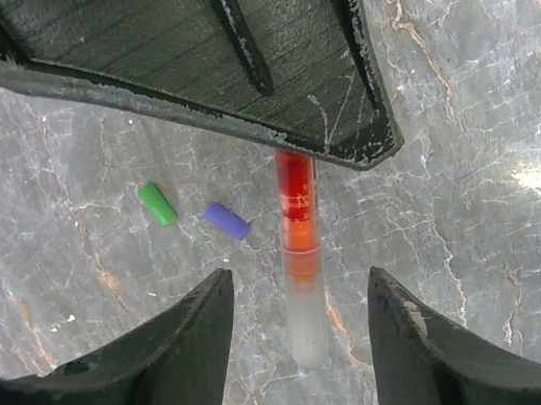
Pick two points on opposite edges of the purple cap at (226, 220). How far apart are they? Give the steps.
Real size ~ 3.2 cm
Endpoints: (207, 208), (247, 234)
Size in pixels = sqrt((247 - 207)**2 + (234 - 208)**2) = 48 px
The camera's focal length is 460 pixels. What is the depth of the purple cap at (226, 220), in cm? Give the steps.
Distance = focal length * real size / size in pixels = 460 * 3.2 / 48 = 30.7 cm
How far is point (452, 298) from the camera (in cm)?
28.8
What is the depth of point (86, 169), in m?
0.332
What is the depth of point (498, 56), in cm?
24.4
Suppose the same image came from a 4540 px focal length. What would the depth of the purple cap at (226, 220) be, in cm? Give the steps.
Distance = focal length * real size / size in pixels = 4540 * 3.2 / 48 = 302.7 cm
